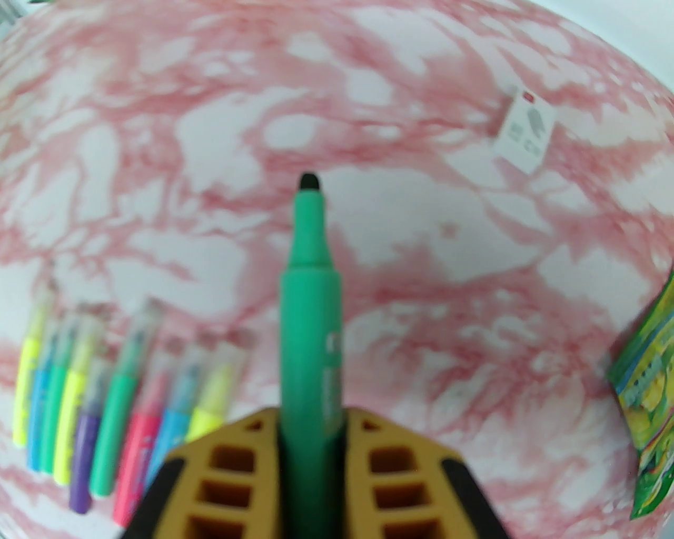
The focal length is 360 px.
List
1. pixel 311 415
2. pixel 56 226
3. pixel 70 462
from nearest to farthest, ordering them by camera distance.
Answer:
pixel 311 415, pixel 70 462, pixel 56 226

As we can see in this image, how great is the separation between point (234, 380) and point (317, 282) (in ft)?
0.349

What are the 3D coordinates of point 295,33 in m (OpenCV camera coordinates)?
(-0.014, -0.157, 0.213)

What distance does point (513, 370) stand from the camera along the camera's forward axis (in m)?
0.153

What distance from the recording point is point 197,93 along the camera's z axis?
206 millimetres

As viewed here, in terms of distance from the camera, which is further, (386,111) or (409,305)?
(386,111)

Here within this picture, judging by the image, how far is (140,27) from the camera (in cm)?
23.6

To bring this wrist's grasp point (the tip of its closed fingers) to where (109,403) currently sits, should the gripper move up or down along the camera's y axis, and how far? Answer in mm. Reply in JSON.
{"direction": "down", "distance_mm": 33}

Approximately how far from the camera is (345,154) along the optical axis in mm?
187

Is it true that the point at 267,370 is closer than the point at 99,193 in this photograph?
Yes

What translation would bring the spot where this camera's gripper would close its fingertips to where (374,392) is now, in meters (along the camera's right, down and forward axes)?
(0.026, 0.017, 0.068)

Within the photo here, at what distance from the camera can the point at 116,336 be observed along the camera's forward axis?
17.4 cm

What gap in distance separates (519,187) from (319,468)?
181mm

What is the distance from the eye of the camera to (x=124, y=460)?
145 millimetres

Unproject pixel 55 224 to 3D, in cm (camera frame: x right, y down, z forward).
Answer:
(-18.4, -2.1, 19.5)

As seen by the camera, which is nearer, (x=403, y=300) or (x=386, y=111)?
(x=403, y=300)

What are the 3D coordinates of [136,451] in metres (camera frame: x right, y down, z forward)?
(-0.095, 0.105, 0.145)

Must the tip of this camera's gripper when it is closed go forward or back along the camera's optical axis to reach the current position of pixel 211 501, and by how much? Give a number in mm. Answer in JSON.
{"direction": "back", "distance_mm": 32}

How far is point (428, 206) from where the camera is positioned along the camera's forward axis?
6.94 inches

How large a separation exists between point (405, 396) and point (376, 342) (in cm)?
3.1

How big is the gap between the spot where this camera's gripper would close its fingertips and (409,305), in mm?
91

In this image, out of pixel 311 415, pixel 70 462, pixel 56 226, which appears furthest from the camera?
pixel 56 226

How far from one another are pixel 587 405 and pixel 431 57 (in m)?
0.246

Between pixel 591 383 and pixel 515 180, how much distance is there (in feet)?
0.438

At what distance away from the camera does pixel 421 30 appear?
0.679 ft

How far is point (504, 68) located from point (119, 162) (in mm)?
275

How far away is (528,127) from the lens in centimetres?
16.7
